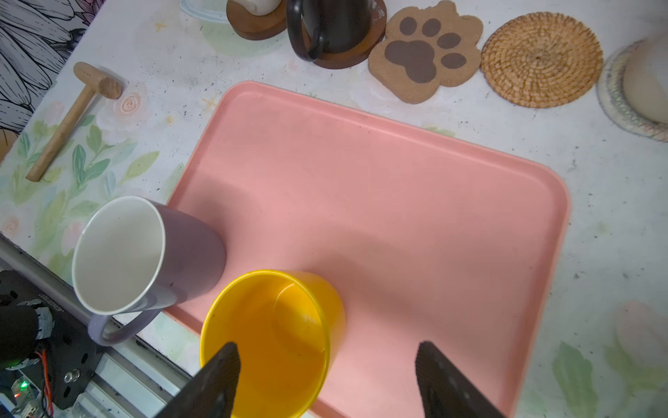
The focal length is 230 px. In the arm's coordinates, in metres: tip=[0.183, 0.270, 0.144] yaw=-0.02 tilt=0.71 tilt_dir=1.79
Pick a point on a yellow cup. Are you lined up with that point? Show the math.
Yellow cup: at (277, 311)
Going straight down, the gripper lands at: (353, 310)
Gap right in the picture ≈ -0.074 m
Gap up in the picture ≈ -0.001 m
Picture right, in the arm's axes = (cos(yaw), sin(yaw)) = (cos(-0.02), sin(-0.02)) = (1.000, -0.020)
Picture up, in the arm's axes = (-sin(yaw), cos(yaw)) = (0.020, 1.000)
Move = gap right × picture right + gap up × picture up = -0.074 × (1.000, -0.020) + (-0.001) × (0.020, 1.000) = (-0.074, 0.000) m
Goal = tip + move = (0.183, 0.270) + (-0.074, 0.000) = (0.109, 0.270) m
Length of the move = √((-0.074)² + 0.000²) = 0.074 m
Lined up (within 0.02 m)? 0.074 ≥ 0.02, so no
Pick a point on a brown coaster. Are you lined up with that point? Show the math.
Brown coaster: at (541, 66)
Going straight down, the gripper lands at: (353, 310)
Gap right in the picture ≈ 0.198 m
Gap up in the picture ≈ 0.224 m
Picture right, in the arm's axes = (cos(yaw), sin(yaw)) = (cos(-0.02), sin(-0.02)) = (1.000, -0.020)
Picture up, in the arm's axes = (-sin(yaw), cos(yaw)) = (0.020, 1.000)
Move = gap right × picture right + gap up × picture up = 0.198 × (1.000, -0.020) + 0.224 × (0.020, 1.000) = (0.202, 0.220) m
Goal = tip + move = (0.183, 0.270) + (0.202, 0.220) = (0.385, 0.490) m
Length of the move = √(0.202² + 0.220²) = 0.299 m
Lined up (within 0.02 m)? 0.299 ≥ 0.02, so no
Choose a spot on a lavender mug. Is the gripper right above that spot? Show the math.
Lavender mug: at (170, 260)
Going straight down, the gripper lands at: (353, 310)
Gap right in the picture ≈ -0.135 m
Gap up in the picture ≈ 0.041 m
Picture right, in the arm's axes = (cos(yaw), sin(yaw)) = (cos(-0.02), sin(-0.02)) = (1.000, -0.020)
Picture up, in the arm's axes = (-sin(yaw), cos(yaw)) = (0.020, 1.000)
Move = gap right × picture right + gap up × picture up = -0.135 × (1.000, -0.020) + 0.041 × (0.020, 1.000) = (-0.134, 0.044) m
Goal = tip + move = (0.183, 0.270) + (-0.134, 0.044) = (0.049, 0.314) m
Length of the move = √((-0.134)² + 0.044²) = 0.141 m
Lined up (within 0.02 m)? 0.141 ≥ 0.02, so no
